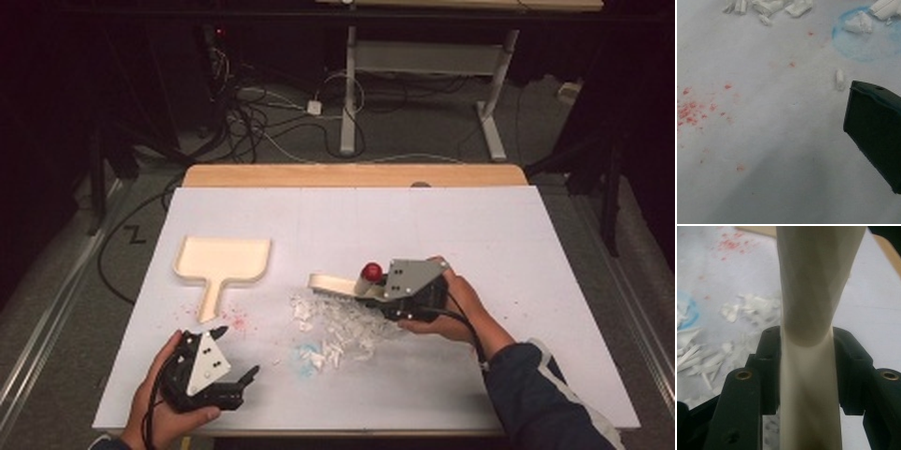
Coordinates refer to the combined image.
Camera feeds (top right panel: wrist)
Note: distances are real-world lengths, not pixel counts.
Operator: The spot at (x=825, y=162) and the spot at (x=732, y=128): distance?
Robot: Just about 5.7 cm.
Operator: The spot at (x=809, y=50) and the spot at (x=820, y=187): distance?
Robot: Just about 8.9 cm.
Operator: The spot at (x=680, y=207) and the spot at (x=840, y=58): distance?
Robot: Just about 13.0 cm.
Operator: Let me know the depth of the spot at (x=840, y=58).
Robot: Close to 15.4 cm.
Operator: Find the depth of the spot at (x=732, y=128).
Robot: Approximately 14.0 cm.
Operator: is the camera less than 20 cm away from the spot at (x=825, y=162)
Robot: yes
